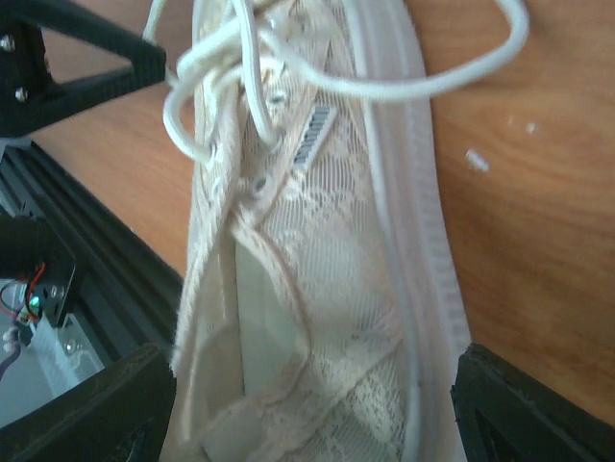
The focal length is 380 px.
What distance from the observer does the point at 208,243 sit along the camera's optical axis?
106 millimetres

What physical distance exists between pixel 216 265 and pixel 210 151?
3.9 cm

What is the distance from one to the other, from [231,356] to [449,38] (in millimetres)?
144

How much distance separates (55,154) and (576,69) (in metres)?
0.473

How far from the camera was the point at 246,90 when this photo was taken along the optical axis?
0.399 ft

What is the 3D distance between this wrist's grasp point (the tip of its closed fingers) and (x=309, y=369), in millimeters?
5

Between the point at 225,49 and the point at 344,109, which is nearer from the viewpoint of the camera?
the point at 344,109

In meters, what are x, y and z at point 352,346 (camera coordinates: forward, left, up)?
(0.096, -0.011, -0.030)

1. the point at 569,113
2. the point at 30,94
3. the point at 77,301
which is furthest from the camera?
the point at 77,301

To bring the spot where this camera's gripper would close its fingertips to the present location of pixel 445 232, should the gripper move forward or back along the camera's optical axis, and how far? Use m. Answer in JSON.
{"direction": "forward", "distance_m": 0.037}

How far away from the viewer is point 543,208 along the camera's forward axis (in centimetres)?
12.0

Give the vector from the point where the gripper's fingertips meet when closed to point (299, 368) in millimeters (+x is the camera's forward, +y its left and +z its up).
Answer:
(4, 3, -3)

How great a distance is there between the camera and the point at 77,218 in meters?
0.352

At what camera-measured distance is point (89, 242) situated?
326mm

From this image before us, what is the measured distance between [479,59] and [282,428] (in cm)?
14.1

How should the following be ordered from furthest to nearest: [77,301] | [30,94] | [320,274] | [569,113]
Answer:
[77,301] > [30,94] > [569,113] > [320,274]

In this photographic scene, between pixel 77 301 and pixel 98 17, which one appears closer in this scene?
pixel 98 17

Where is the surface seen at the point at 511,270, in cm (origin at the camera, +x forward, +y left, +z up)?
(12.3, -6.7, -1.3)

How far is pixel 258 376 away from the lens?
4.37 inches

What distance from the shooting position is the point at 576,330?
0.362 feet

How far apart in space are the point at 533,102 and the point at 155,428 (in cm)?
14.8

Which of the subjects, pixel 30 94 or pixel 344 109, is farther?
pixel 30 94

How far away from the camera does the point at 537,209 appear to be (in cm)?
12.1

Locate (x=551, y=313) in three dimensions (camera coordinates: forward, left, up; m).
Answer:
(0.115, -0.075, -0.026)

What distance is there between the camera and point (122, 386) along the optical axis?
0.228 ft

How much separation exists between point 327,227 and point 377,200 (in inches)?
0.71

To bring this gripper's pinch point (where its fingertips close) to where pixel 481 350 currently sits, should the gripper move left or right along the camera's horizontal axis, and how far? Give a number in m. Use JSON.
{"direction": "right", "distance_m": 0.037}
